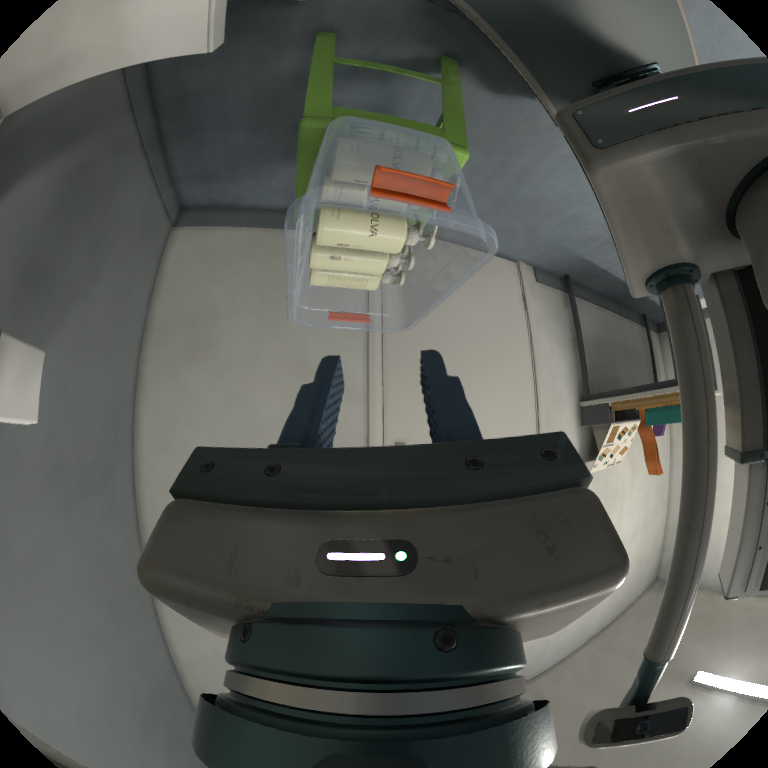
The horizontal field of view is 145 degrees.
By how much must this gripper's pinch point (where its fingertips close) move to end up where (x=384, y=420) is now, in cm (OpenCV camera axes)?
(0.3, 14.1, 93.2)

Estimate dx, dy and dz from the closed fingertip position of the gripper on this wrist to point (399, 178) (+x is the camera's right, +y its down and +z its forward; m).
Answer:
(0.018, -0.212, 0.111)

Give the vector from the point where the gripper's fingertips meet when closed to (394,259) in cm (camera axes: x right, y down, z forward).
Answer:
(2.0, -21.5, 35.1)

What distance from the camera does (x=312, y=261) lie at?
1.544ft

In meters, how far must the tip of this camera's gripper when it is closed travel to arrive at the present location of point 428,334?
1.081

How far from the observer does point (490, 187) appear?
0.951 meters

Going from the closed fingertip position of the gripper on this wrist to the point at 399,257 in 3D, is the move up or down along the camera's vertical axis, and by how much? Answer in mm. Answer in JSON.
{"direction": "up", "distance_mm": 220}

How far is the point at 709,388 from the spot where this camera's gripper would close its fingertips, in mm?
378

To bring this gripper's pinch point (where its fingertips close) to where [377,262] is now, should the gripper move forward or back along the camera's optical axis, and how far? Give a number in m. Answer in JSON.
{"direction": "forward", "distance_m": 0.330}

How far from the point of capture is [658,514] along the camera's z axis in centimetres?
175.9

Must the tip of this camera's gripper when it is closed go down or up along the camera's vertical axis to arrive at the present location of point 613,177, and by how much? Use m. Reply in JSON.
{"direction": "up", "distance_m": 0.146}

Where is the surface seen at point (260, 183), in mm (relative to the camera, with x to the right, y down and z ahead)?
(-465, -754, 904)

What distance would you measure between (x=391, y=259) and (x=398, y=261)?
0.014 metres

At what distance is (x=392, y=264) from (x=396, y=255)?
0.018 m

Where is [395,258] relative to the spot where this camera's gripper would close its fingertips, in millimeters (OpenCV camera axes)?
(22, -217, 350)

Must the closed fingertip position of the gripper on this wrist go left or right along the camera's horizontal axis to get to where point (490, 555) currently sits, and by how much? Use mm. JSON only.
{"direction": "right", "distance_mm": 21}

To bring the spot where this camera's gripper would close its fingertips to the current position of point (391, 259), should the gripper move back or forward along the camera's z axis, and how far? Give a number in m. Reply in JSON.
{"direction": "forward", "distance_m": 0.349}

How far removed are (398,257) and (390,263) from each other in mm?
18

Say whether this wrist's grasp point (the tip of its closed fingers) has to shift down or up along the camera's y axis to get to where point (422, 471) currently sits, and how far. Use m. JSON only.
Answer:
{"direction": "down", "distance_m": 0.029}

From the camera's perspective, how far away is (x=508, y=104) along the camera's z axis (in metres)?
0.566
